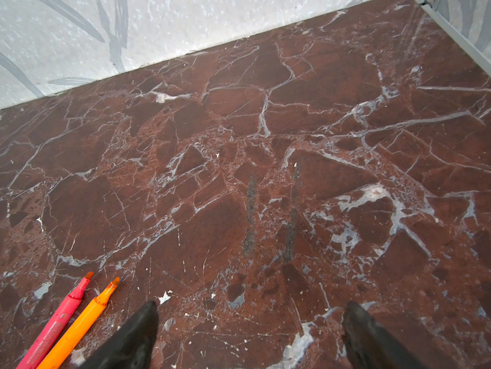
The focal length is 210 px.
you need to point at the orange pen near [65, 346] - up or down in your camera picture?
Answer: down
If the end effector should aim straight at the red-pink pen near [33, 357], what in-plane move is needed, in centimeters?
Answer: 21 cm to the left / 14 cm down
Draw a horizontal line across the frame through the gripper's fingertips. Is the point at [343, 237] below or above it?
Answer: above
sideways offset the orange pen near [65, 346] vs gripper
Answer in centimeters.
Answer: 17 cm to the left
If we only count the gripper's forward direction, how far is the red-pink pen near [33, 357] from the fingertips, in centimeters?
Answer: roughly 5 cm
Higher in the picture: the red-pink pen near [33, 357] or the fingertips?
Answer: the fingertips
